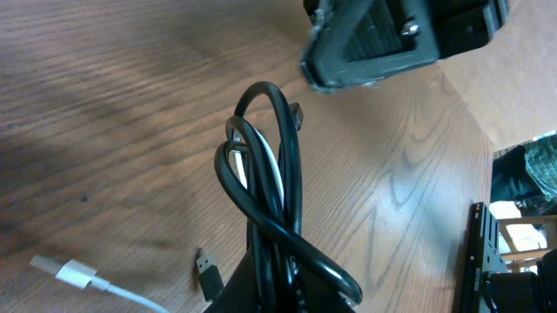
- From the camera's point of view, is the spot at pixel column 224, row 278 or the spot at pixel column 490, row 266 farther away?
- The spot at pixel column 490, row 266 is further away.
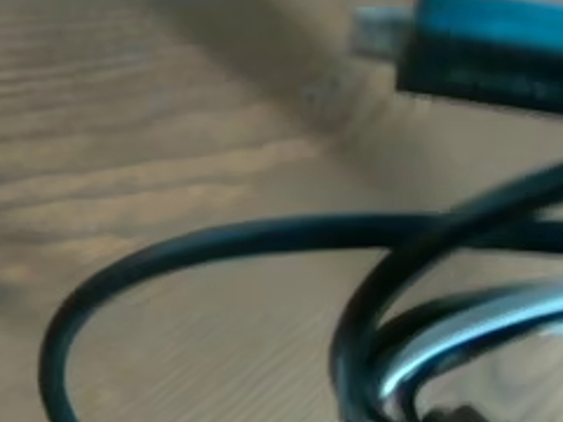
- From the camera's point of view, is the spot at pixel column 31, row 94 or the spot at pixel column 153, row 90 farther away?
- The spot at pixel column 153, row 90 is further away.
